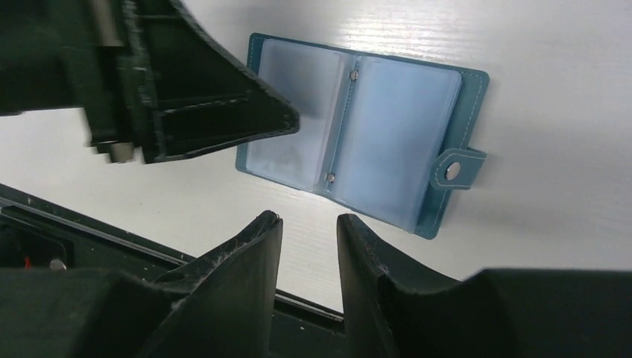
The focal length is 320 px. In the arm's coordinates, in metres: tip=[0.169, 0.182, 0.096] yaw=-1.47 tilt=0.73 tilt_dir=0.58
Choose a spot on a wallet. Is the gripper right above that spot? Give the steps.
Wallet: at (378, 154)
Spot straight below the gripper: (352, 179)
Error right in the picture: about 0.017 m
Error up in the picture: about 0.018 m
Picture right, in the arm's axes = (cos(yaw), sin(yaw)) = (cos(-1.47), sin(-1.47)) = (0.101, -0.995)
Picture up, in the arm's axes = (-sin(yaw), cos(yaw)) = (0.995, 0.101)
Move = error right * picture right + error up * picture up = 0.017 * (0.101, -0.995) + 0.018 * (0.995, 0.101) = (0.020, -0.015) m
Target = tip + move = (0.169, 0.182) + (0.020, -0.015) = (0.189, 0.167) m
Distance to move = sqrt(0.020^2 + (-0.015)^2) = 0.025 m
Lined up (within 0.02 m)? 0.025 >= 0.02, so no
